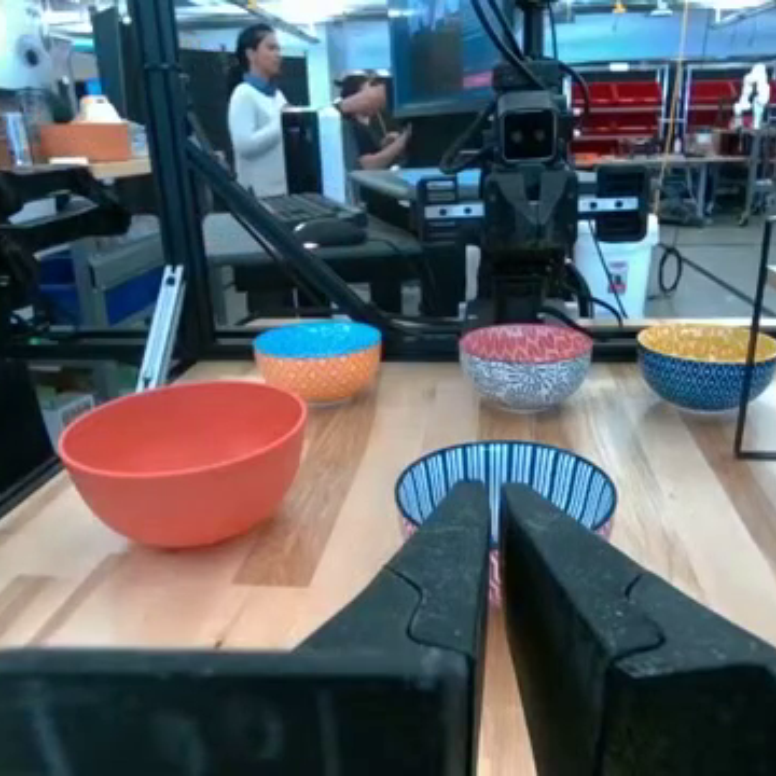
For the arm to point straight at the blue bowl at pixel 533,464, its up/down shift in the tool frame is 133 millimeters down.
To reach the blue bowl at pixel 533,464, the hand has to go right.
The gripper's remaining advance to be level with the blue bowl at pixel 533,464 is 286 millimeters.
